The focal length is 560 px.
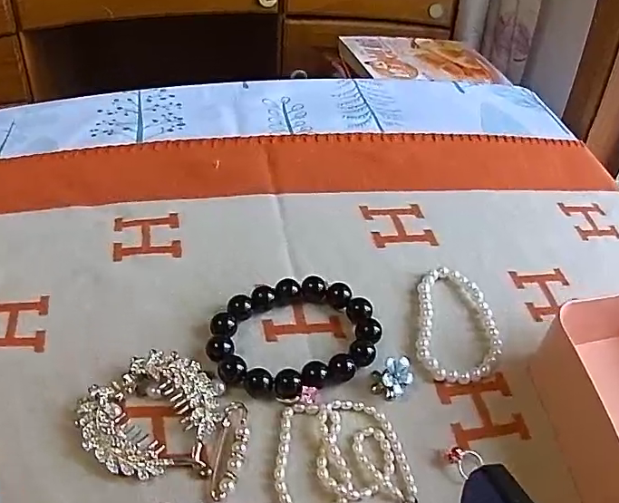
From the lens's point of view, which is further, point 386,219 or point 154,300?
point 386,219

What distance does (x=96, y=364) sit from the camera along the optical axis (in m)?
0.28

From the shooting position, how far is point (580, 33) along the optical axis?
0.85 meters

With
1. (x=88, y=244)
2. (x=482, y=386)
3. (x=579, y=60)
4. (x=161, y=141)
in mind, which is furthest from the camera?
(x=579, y=60)

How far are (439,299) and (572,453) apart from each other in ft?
0.41

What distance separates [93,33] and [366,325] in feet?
3.15

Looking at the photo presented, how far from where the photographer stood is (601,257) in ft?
1.28

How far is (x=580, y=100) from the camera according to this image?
88.5 centimetres

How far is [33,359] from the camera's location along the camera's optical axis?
28.2cm

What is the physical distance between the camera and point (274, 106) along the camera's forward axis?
1.631 ft

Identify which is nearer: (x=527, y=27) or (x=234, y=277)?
(x=234, y=277)

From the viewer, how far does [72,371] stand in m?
0.28

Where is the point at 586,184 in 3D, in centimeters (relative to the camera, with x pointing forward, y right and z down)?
(45.8, 25.1, -6.5)

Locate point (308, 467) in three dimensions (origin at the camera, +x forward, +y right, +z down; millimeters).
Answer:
(256, 1, 104)

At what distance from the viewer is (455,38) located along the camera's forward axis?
1033 mm

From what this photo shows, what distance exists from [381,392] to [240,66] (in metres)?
0.91

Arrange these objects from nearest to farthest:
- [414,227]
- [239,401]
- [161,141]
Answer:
1. [239,401]
2. [414,227]
3. [161,141]

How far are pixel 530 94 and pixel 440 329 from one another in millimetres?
382

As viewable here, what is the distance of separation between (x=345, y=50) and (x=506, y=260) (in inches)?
23.17

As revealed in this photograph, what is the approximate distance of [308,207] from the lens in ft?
1.29

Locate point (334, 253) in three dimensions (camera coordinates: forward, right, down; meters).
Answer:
(0.362, 0.017, 0.001)

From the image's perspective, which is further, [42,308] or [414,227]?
[414,227]

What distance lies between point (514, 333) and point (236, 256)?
0.598 feet
